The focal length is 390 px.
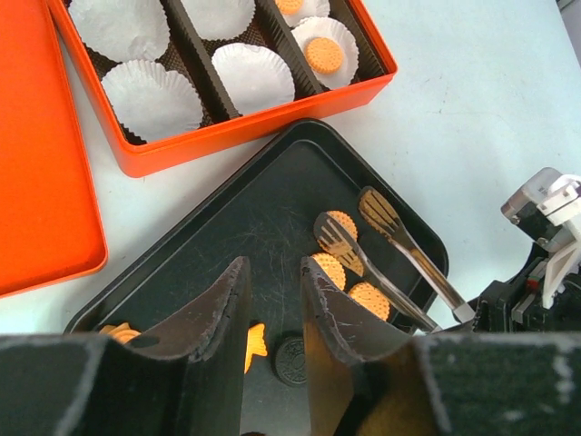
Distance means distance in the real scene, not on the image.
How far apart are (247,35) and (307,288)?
0.404m

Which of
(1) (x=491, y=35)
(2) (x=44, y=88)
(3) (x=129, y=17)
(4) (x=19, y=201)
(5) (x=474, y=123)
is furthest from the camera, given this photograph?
(1) (x=491, y=35)

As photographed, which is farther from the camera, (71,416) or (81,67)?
(81,67)

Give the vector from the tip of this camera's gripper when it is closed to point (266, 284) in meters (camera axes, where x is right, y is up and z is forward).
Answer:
(-0.017, -0.046, 0.228)

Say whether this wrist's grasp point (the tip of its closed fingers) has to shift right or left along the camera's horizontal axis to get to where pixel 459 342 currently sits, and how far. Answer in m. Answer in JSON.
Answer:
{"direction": "right", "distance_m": 0.021}

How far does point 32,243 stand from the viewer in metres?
0.310

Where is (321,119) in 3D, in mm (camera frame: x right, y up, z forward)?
(37, 116, 462)

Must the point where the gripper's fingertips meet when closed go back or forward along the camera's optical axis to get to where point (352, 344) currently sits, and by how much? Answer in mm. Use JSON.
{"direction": "back", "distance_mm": 80}

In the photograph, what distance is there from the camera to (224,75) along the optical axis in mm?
416

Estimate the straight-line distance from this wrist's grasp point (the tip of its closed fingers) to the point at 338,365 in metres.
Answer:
0.094

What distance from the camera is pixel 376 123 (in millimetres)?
492

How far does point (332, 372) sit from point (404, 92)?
0.524 m

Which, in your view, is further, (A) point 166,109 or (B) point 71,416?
(A) point 166,109

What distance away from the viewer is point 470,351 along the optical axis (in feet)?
0.109

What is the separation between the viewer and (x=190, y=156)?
37.5 centimetres

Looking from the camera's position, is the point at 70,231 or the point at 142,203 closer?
the point at 70,231

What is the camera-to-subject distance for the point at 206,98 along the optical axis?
1.273ft

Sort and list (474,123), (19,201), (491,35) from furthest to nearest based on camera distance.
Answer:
(491,35) > (474,123) > (19,201)

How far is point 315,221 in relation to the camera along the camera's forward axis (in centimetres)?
40.9

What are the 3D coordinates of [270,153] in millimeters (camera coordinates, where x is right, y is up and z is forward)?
(-21, 67, 407)

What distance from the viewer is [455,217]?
49.6cm

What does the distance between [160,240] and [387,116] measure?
12.85 inches

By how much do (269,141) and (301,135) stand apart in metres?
0.038

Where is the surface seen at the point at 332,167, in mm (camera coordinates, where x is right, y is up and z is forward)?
(48, 57, 446)

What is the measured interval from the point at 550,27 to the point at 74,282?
0.864 m

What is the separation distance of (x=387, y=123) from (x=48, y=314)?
42.1 centimetres

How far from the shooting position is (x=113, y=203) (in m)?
0.346
